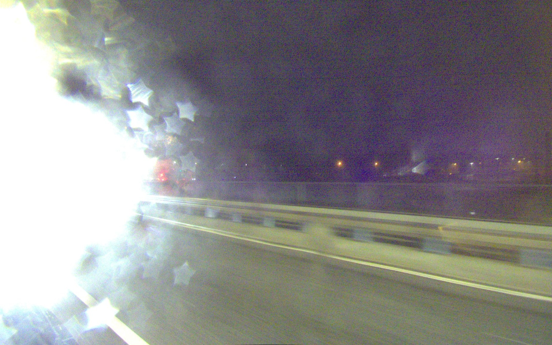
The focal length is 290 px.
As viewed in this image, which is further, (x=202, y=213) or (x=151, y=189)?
(x=151, y=189)

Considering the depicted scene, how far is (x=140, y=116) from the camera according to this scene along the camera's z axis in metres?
2.87

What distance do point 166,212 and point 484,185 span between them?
10.4 meters

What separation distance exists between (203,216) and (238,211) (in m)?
2.45

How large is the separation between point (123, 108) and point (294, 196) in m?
8.23

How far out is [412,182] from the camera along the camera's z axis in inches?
307

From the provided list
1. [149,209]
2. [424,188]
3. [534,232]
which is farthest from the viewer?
[149,209]

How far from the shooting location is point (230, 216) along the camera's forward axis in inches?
377

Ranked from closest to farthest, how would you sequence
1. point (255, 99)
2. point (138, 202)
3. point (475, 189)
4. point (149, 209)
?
point (255, 99)
point (475, 189)
point (149, 209)
point (138, 202)

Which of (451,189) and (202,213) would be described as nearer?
(451,189)

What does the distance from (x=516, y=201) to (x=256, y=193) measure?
26.8 ft

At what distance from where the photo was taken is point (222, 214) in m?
9.95

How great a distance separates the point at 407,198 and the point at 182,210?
854cm

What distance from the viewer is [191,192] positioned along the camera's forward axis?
1581 centimetres

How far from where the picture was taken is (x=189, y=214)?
1036 centimetres

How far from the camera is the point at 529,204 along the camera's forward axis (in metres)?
6.22

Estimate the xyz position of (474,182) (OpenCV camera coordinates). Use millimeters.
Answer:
(4814, 265, 6818)

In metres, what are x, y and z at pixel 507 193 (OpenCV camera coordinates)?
(5.35, 0.49, 6.51)

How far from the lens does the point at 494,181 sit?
259 inches

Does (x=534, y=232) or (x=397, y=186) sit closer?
(x=534, y=232)

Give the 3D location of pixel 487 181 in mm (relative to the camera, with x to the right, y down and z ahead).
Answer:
(5091, 223, 6781)

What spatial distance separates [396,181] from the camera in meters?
7.90

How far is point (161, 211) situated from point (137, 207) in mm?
2540
